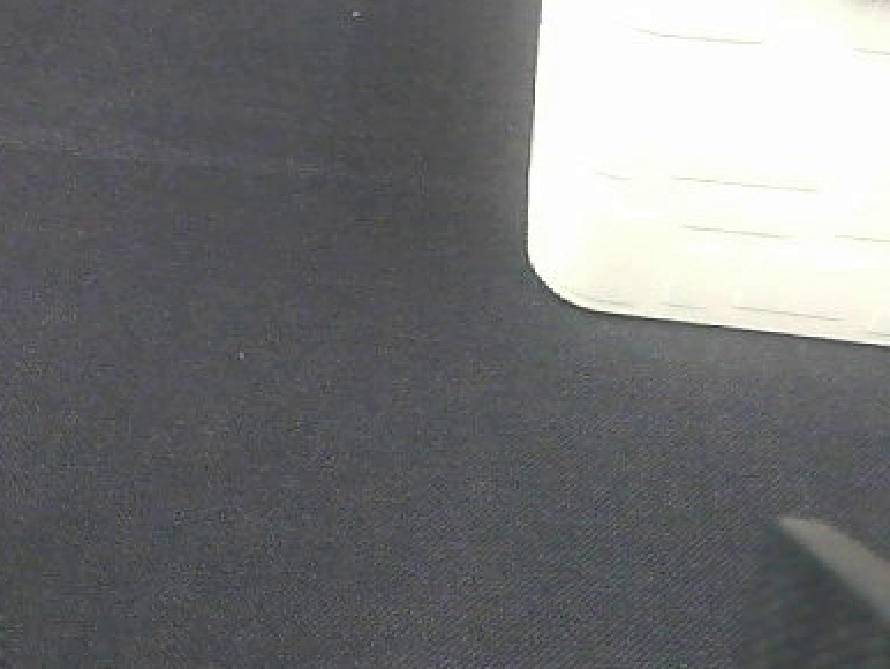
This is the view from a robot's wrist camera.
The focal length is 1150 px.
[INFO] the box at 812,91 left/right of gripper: right
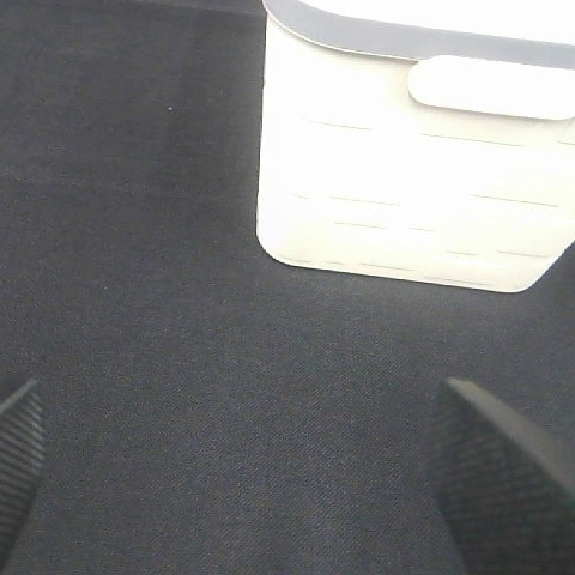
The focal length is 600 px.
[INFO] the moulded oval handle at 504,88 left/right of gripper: right
